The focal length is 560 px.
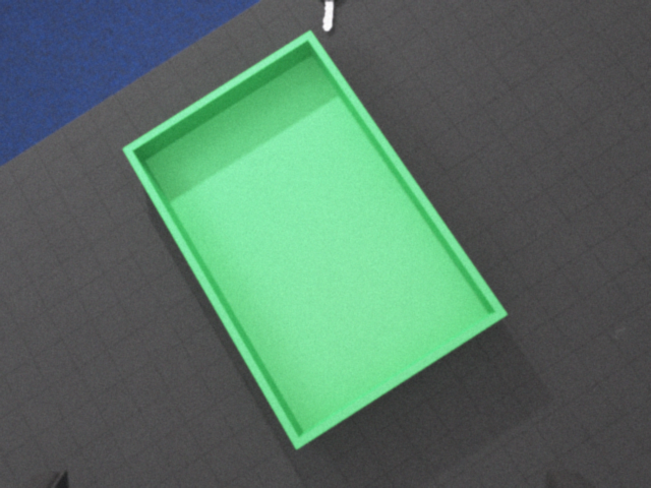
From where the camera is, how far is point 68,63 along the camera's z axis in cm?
135.3

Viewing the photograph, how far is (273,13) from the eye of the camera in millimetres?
410

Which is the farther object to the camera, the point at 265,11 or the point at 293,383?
the point at 265,11

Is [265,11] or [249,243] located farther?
[265,11]

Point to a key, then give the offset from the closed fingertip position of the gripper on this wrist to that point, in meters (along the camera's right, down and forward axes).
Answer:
(329,14), offset (0.006, -0.213, 0.295)

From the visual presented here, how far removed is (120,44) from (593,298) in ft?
4.285

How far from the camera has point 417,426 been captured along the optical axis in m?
0.352

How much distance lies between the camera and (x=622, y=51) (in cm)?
38.0

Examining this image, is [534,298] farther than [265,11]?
No

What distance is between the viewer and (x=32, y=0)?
1.393 m

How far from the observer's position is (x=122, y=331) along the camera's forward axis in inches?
14.99

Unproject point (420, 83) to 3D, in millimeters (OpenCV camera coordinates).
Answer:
(67, -113, 390)

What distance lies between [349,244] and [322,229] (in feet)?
0.068

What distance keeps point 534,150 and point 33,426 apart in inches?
15.22

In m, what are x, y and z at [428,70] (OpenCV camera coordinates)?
(0.073, -0.122, 0.391)

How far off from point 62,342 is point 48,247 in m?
0.068

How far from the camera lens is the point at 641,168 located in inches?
14.42

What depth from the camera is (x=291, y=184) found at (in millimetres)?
384

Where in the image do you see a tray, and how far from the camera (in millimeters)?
(310, 238), 376 millimeters
